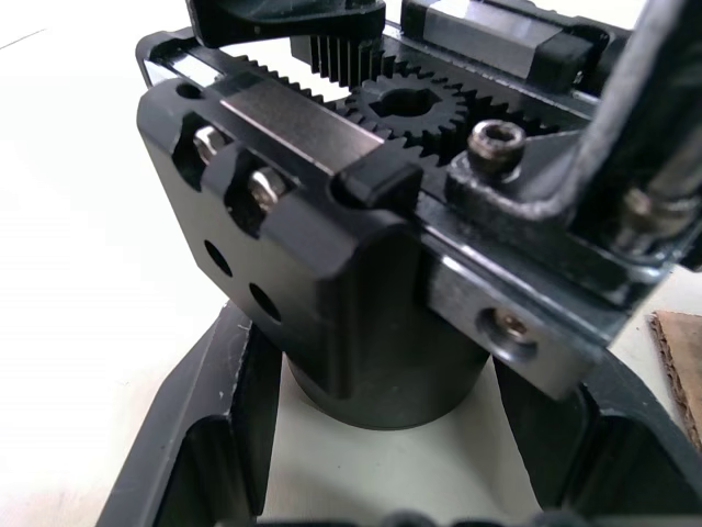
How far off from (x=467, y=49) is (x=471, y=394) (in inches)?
2.64

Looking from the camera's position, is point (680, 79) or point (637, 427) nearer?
point (680, 79)

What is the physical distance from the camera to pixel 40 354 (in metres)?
0.099

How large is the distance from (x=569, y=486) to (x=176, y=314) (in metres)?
0.089

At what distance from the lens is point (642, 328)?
0.349ft

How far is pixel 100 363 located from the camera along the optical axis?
98mm

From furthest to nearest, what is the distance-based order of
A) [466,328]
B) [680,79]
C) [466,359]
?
[466,359] → [466,328] → [680,79]

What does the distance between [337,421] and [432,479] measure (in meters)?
0.022

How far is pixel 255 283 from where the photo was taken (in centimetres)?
5.2

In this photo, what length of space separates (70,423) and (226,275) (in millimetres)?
62

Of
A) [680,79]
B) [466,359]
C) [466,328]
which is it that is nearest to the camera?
[680,79]

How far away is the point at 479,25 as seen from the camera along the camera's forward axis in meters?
0.062

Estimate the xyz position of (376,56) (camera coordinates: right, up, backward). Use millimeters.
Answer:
(4, 32, -68)

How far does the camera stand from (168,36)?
68 millimetres

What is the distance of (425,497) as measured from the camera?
0.081m

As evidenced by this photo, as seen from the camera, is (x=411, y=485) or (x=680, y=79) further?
(x=411, y=485)

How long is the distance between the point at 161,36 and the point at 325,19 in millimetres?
26

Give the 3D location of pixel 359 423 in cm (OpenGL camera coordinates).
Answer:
(0.2, -3.2, -8.7)

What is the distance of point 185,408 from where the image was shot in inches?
2.26

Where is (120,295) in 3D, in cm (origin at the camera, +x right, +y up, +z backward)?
(-5.8, -0.9, -11.0)

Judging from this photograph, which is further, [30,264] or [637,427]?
[30,264]

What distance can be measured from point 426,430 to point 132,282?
0.266 feet

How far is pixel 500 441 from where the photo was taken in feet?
0.288
